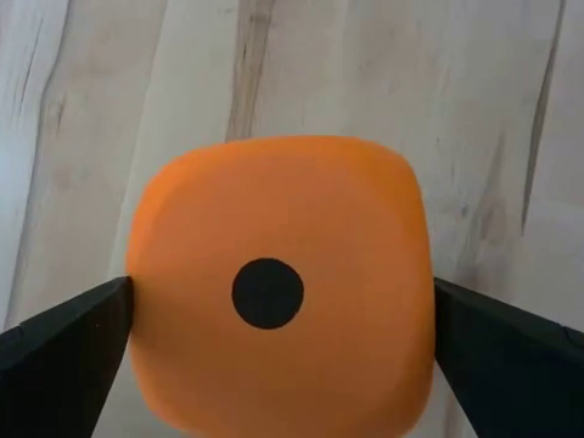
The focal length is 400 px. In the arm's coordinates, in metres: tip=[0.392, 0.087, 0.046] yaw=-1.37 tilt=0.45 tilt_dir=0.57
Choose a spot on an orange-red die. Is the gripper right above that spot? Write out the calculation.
Orange-red die: pixel (274, 280)
Going straight down, the gripper lands at: (278, 290)
Offset right in the picture ≈ 0.000 m
Offset up in the picture ≈ 0.003 m
Picture right, in the arm's axes = (cos(yaw), sin(yaw)) = (cos(-1.37), sin(-1.37)) = (0.199, -0.980)
Picture up, in the arm's axes = (-sin(yaw), cos(yaw)) = (0.980, 0.199)
Move = offset right × picture right + offset up × picture up = 0.000 × (0.199, -0.980) + 0.003 × (0.980, 0.199) = (0.003, 0.001) m
New position = tip + move = (0.392, 0.087) + (0.003, 0.001) = (0.395, 0.088) m
Length of the move = √(0.003² + 0.001²) = 0.003 m
Lined up (within 0.02 m)? 0.003 < 0.02, so yes
